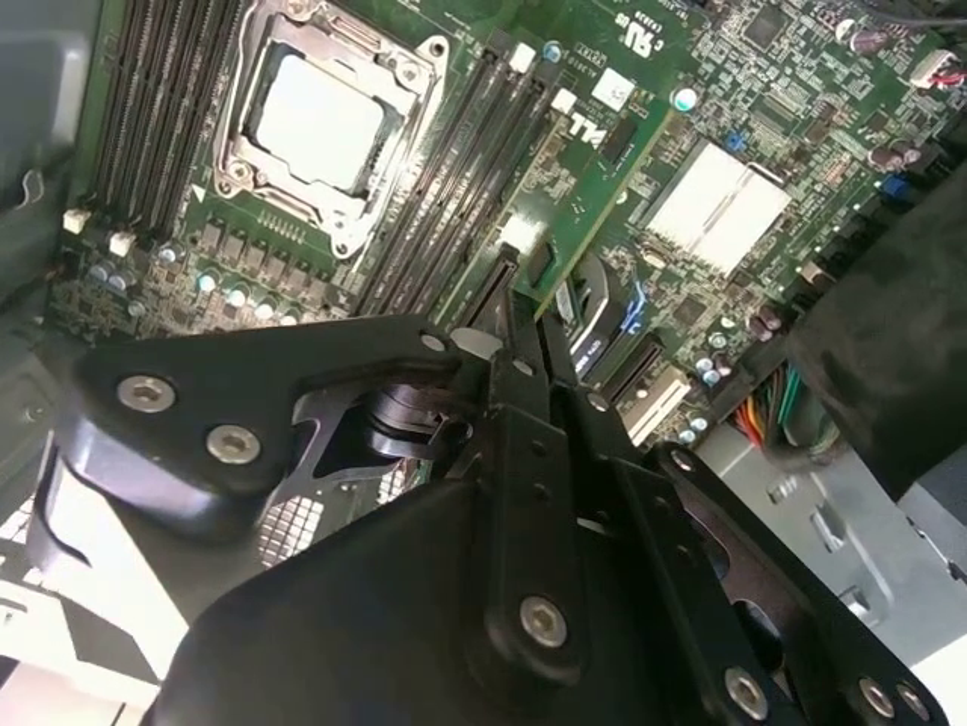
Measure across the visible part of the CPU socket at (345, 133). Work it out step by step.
Actual size ≈ 7.6 cm
Edges: (227, 99), (411, 153)
Apparent size = √((411 − 227)² + (153 − 99)²) = 192 px
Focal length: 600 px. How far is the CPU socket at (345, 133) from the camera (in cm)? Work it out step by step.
Depth = focal length × actual size / apparent size = 600 × 7.6 / 192 = 23.8 cm
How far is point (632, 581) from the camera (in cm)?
8.5
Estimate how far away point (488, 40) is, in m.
0.210
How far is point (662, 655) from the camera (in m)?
0.072
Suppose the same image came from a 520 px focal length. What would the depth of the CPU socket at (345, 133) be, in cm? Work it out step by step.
Depth = focal length × actual size / apparent size = 520 × 7.6 / 192 = 20.6 cm
